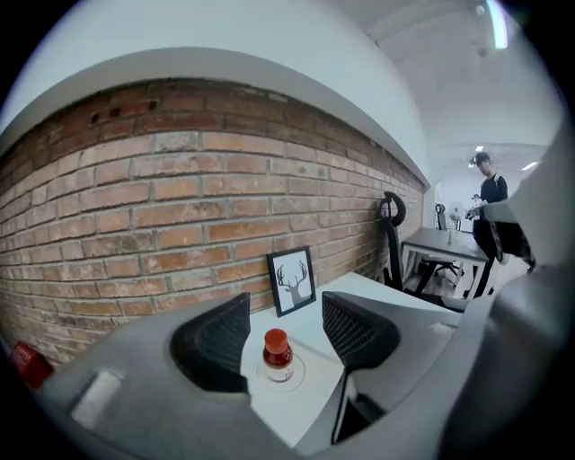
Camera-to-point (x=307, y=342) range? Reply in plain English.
Point (x=307, y=342) sits about 0.290 m away.
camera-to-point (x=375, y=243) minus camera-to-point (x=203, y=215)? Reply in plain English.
Roughly 0.452 m farther from the camera.
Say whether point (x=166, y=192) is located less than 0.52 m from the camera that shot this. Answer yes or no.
Yes
